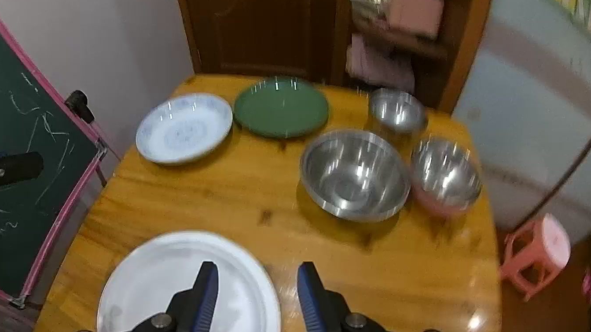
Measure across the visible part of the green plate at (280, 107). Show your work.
Real span ≈ 17.9 cm
Opposite edges: (232, 106), (329, 110)
Apparent span = √((329 - 232)² + (110 - 106)²) = 97 px
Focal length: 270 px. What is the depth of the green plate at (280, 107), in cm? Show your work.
Distance from the camera = focal length · real span / apparent span = 270 · 17.9 / 97 = 49.8 cm
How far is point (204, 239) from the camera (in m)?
0.329
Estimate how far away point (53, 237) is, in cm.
53.2
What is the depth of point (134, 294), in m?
0.303
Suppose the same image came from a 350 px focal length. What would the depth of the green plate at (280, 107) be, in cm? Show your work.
Distance from the camera = focal length · real span / apparent span = 350 · 17.9 / 97 = 64.6 cm
